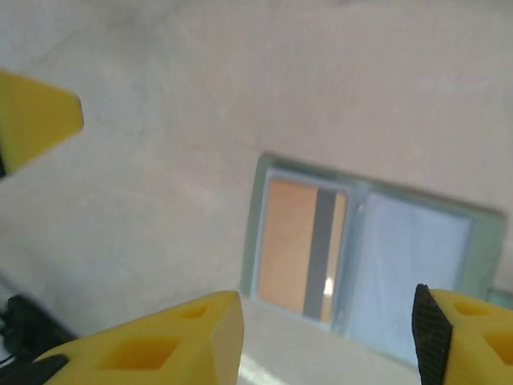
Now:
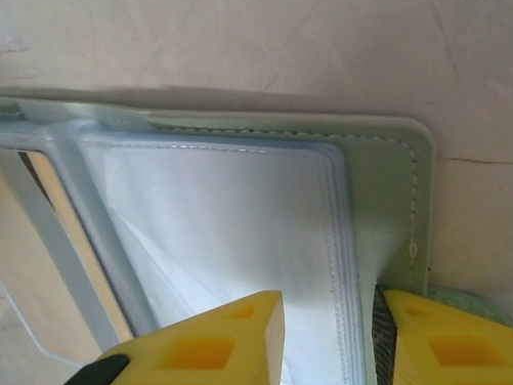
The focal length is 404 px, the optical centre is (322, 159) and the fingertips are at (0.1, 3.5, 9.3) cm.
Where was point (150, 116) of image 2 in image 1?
[401, 191]
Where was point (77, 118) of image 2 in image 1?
[361, 184]
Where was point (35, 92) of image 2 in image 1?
[334, 168]
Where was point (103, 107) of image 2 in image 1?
[376, 183]
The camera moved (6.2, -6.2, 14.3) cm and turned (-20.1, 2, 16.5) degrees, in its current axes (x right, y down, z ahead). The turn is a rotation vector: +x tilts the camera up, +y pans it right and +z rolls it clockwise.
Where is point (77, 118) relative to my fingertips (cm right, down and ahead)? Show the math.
Match in image 1: (361, 184)
Lens distortion: small
Without the rotation = (361, 184) rotated by (20.1, -2, -16.5) degrees = (333, 30)
Parallax in x = 333 - 77 = 256 px
Pixels from centre = 333 - 322 = 11 px
Depth = (focal length × move right - pixels from centre × move ahead) / parallax = (404 × 6.2 - 11 × 14.3) / 256 = (2504.8 - 157.3) / 256 = 2347.5 / 256 = 9.2 cm
Right of the camera = (x - centre x) × depth / focal length = (77 - 322) × 9.2 / 404 = -5.6 cm
Down from the camera = (y - centre y) × depth / focal length = (118 - 159) × 9.2 / 404 = -0.9 cm
From the fingertips = (right, down, depth) - fingertips = (-5.6, -0.9, 9.2) - (0.1, 3.5, 9.3) = (-5.7, -4.4, -0.1) cm
Is that point where the fingertips would close? no
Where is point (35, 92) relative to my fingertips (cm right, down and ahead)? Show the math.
Match in image 1: (334, 168)
Lens distortion: small
Without the rotation = (334, 168) rotated by (20.1, -2, -16.5) degrees = (301, 21)
Parallax in x = 301 - 35 = 266 px
Pixels from centre = 301 - 322 = -21 px
Depth = (focal length × move right - pixels from centre × move ahead) / parallax = (404 × 6.2 - (-21) × 14.3) / 266 = (2504.8 - (-300.3)) / 266 = 2805.1 / 266 = 10.5 cm
Right of the camera ≈ -7.6 cm
Down from the camera ≈ -1.8 cm
From the fingertips = (right, down, depth) - fingertips = (-7.6, -1.8, 10.5) - (0.1, 3.5, 9.3) = (-7.7, -5.3, 1.2) cm
Is that point where the fingertips would close? no
